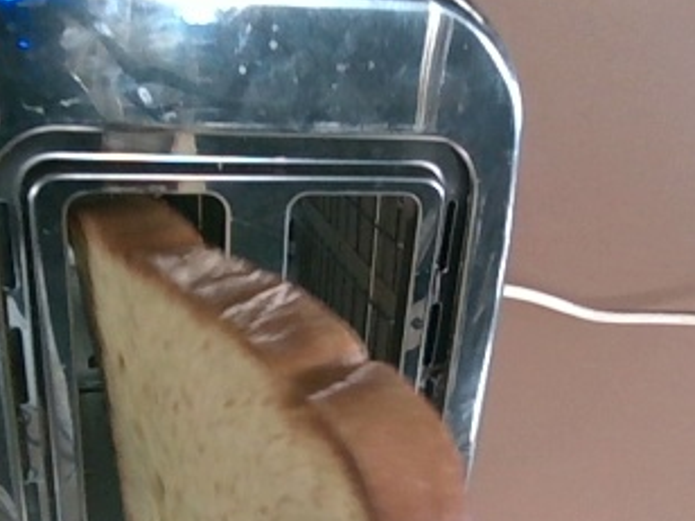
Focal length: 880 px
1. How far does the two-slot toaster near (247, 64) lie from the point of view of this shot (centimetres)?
21.3
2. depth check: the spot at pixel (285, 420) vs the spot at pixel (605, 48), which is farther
spot at pixel (605, 48)
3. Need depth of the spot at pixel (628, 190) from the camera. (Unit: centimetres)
49.2
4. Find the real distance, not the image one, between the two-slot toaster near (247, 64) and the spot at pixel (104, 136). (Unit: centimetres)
3.6
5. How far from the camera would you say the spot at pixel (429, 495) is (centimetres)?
14.5
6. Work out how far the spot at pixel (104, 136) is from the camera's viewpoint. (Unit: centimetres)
20.8
